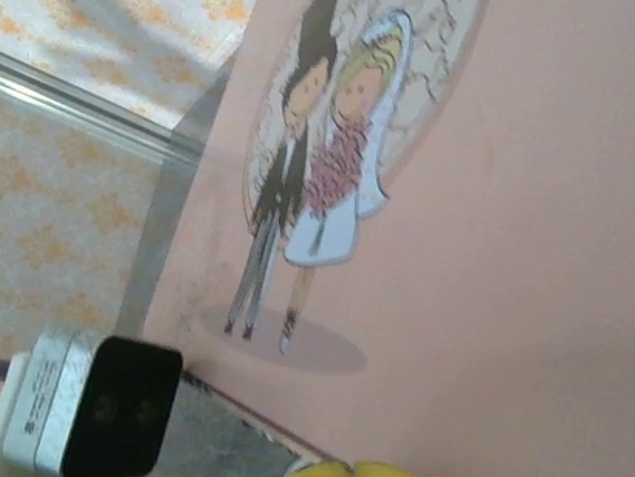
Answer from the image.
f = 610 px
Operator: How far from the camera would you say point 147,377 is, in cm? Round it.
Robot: Measured from the camera, point 147,377 is 18 cm away.
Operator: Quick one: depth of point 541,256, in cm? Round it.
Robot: In camera coordinates, point 541,256 has a depth of 8 cm.
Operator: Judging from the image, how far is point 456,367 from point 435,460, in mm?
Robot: Measured in 3D, the distance from point 456,367 to point 435,460 is 14 mm.
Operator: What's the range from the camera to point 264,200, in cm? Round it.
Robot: Point 264,200 lies at roughly 19 cm from the camera.
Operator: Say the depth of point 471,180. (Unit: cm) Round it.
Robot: Looking through the camera, point 471,180 is about 10 cm away.
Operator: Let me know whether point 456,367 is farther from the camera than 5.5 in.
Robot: No
